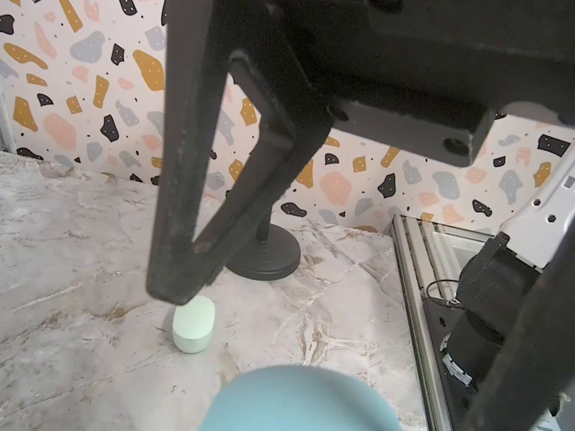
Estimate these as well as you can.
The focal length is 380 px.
Need depth of the mint case @ (194, 323) from the camera. approx. 14.6 in
Which is the closer of the two, the spot at (235, 399) or the spot at (353, 75)? the spot at (235, 399)
Say how far the spot at (157, 347) is from the mint case @ (194, 323). approx. 1.7 in
